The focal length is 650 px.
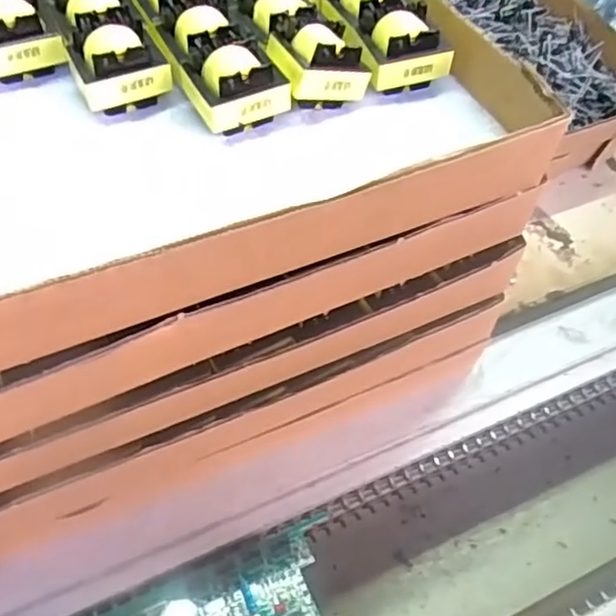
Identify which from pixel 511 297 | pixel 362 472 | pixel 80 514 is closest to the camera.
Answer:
pixel 80 514

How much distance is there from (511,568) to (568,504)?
65mm

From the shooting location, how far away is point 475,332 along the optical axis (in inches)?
13.85

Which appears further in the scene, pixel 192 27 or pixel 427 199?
pixel 192 27

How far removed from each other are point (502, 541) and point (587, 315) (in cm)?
16.1

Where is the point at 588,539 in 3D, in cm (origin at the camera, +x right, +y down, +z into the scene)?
(18.9, 15.6, 43.7)

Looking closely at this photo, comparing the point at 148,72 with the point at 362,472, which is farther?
the point at 362,472

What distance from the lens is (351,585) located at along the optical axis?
16.23 inches

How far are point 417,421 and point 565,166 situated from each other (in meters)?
0.24

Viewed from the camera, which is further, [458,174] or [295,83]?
[295,83]

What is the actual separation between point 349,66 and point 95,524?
9.10 inches

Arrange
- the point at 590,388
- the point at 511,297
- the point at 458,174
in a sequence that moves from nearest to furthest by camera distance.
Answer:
the point at 458,174 < the point at 590,388 < the point at 511,297

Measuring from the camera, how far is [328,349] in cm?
29.5

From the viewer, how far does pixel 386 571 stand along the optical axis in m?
0.42

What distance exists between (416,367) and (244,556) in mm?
127

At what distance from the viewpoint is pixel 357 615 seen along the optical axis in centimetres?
40.5

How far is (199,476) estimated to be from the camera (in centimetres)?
31.8

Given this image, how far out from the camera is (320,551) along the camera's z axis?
416mm

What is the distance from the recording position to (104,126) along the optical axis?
264 mm

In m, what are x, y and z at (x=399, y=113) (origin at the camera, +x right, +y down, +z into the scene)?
(0.038, -0.081, 0.274)

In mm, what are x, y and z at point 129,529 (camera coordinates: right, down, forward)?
(-85, 106, 310)

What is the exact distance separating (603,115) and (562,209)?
0.07 m

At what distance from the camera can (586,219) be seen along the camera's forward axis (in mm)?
490
